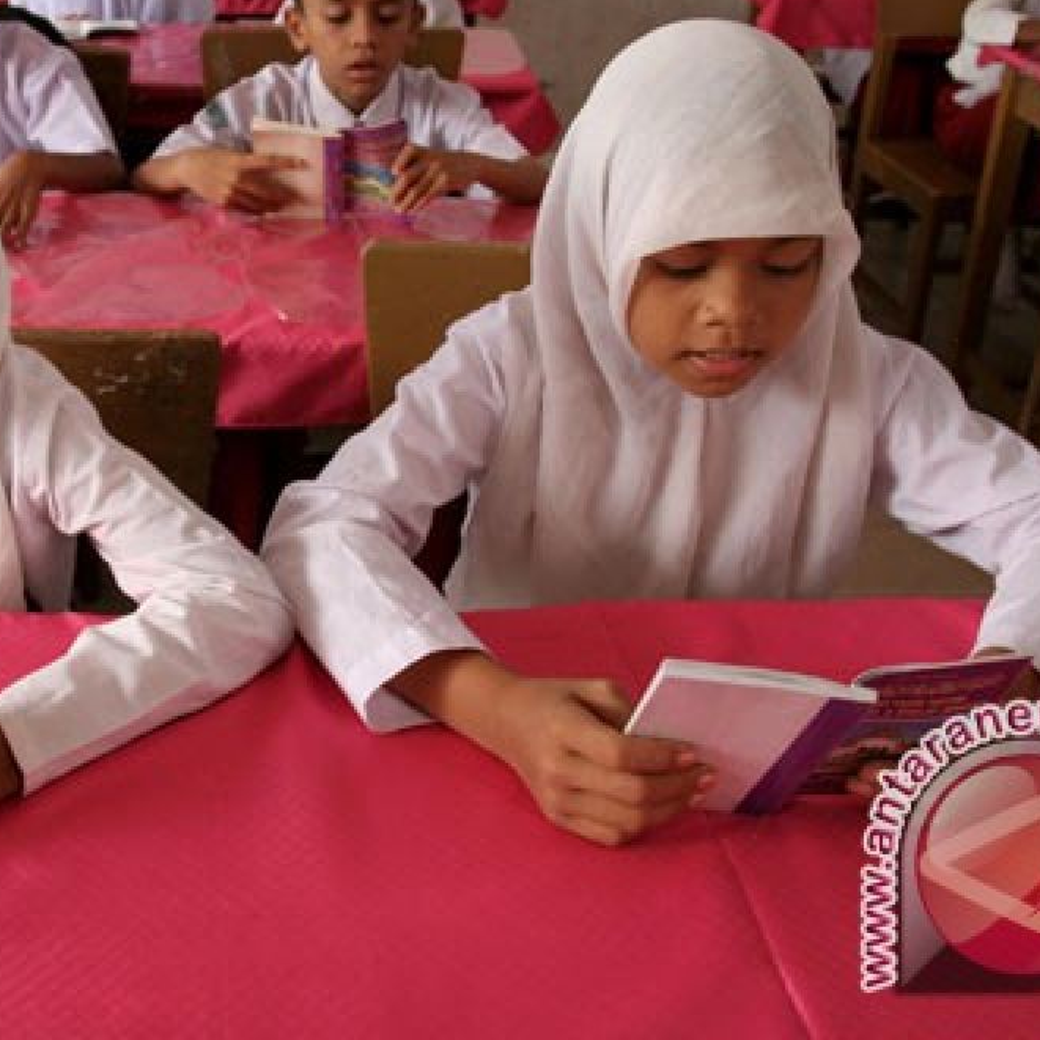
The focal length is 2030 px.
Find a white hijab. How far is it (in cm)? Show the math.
Pixel: (625, 417)
Endpoints: (642, 593), (727, 21)
Size in pixels = sqrt((727 - 642)**2 + (593 - 21)**2) = 578 px
Actual size ~ 42.6 cm
Distance from the camera = focal length * actual size / size in pixels = 2030 * 42.6 / 578 = 149.6 cm
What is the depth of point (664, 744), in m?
1.127
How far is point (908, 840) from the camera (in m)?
0.926
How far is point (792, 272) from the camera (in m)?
1.368
